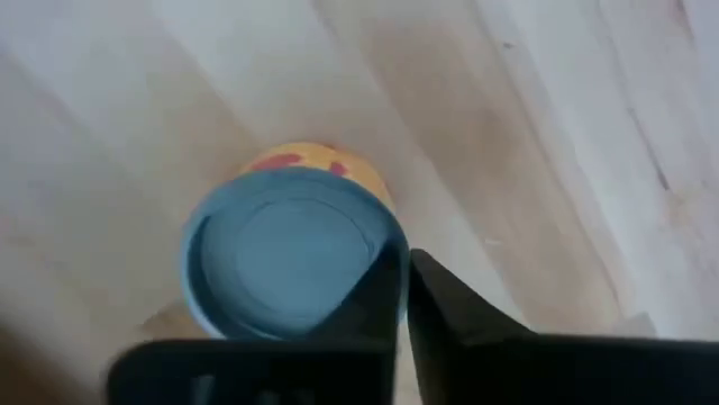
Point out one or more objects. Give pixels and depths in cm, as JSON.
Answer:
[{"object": "can", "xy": [294, 250], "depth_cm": 10.9}]

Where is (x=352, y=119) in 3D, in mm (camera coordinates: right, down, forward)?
(-3, -27, 114)

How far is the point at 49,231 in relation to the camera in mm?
124

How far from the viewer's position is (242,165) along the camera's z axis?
0.388ft

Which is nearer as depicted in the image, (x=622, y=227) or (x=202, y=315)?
(x=202, y=315)

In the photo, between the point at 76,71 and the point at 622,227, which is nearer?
the point at 76,71

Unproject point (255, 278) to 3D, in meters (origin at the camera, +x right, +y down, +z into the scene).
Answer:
(-0.033, 0.023, 0.111)

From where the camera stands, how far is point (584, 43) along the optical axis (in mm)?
108

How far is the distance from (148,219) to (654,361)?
0.136m

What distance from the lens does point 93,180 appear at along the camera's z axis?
11.8 centimetres

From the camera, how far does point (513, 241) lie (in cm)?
13.1

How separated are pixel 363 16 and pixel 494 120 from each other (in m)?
0.052

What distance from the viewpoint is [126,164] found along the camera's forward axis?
11.7 cm

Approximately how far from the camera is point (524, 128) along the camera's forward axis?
11.7 cm

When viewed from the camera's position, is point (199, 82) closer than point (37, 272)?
Yes

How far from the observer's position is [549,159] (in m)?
0.121

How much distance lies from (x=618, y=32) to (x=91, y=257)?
0.617ft

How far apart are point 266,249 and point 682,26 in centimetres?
14.1
